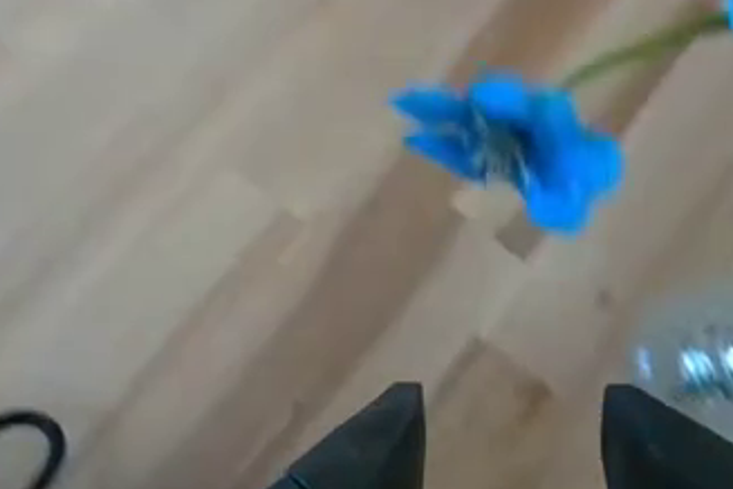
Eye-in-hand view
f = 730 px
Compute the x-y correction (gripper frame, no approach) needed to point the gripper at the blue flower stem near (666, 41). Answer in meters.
Aligning the claw with the blue flower stem near (666, 41) in the gripper's own frame takes 0.098 m to the right and 0.051 m up.
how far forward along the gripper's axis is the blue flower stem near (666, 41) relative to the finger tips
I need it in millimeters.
The blue flower stem near (666, 41) is 300 mm ahead.
